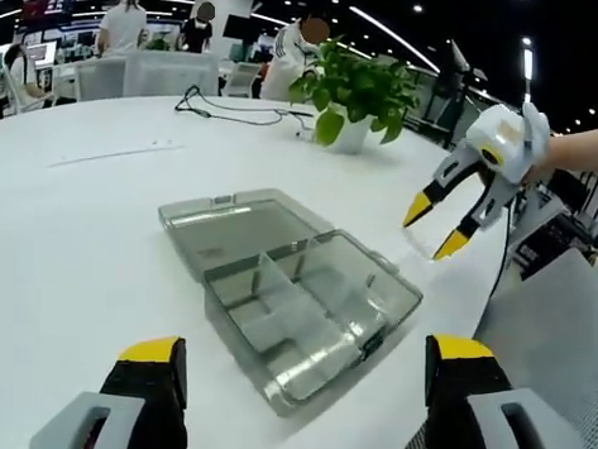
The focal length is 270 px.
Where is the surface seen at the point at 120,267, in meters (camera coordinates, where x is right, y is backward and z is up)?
(-0.173, -0.214, -0.042)

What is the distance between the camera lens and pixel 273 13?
408.3 cm

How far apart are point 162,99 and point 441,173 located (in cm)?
96.5

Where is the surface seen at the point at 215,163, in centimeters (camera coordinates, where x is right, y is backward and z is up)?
(-15.0, -45.5, 10.9)

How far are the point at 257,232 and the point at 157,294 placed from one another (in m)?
0.12

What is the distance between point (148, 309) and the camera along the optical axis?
7.51 inches

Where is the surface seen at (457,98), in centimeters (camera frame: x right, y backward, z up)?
(129.1, -172.6, 103.6)

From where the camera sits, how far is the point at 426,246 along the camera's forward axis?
1.315 feet

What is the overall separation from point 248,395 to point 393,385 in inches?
4.80

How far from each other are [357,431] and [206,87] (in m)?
1.27

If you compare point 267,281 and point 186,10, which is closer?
point 267,281

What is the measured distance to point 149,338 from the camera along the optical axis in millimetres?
170

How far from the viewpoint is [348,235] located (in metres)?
0.28

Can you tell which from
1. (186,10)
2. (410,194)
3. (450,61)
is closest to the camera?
(410,194)

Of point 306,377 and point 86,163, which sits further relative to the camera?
point 86,163

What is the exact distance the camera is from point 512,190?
0.22 metres

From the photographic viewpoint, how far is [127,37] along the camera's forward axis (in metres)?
1.39

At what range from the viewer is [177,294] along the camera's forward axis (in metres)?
0.21

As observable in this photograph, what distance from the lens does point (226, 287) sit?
210 millimetres

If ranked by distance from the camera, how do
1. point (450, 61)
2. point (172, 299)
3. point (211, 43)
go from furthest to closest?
1. point (211, 43)
2. point (450, 61)
3. point (172, 299)

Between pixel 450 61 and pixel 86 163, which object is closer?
pixel 86 163

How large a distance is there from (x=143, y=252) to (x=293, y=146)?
495 millimetres

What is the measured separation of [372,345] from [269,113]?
928mm
